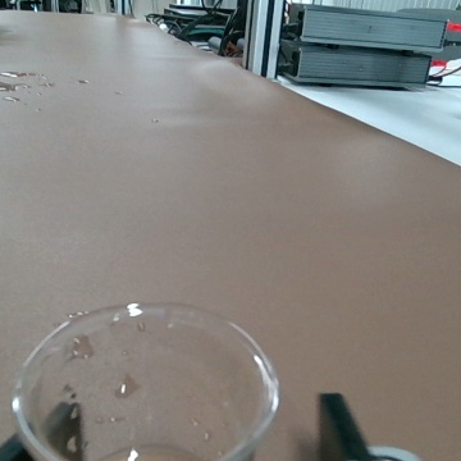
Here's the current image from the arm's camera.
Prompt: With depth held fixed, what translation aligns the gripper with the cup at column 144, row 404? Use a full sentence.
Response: Aligning the claw with the cup at column 144, row 404 in the gripper's frame takes 18 mm left and 0 mm up.

